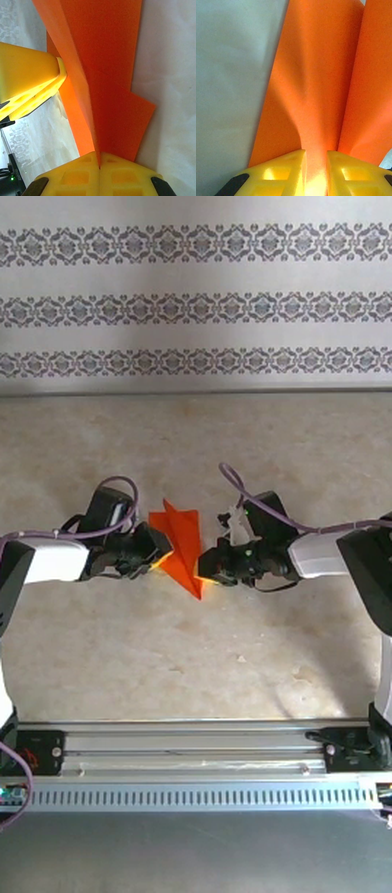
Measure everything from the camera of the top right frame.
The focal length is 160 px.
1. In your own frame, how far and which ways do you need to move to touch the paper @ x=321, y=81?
0.1 inches to the right, 1.7 inches up, 0.4 inches forward
